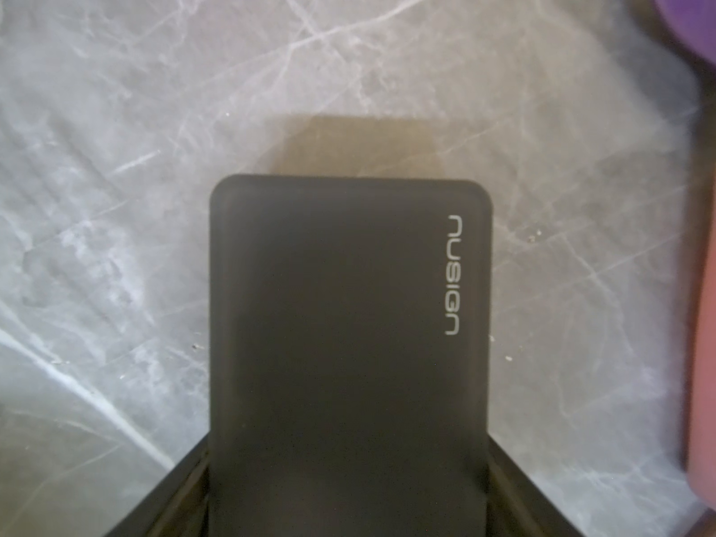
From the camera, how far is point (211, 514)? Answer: About 2.6 inches
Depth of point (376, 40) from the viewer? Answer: About 3.7 inches
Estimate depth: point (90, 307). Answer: About 3.4 inches
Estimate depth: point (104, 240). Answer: About 3.4 inches
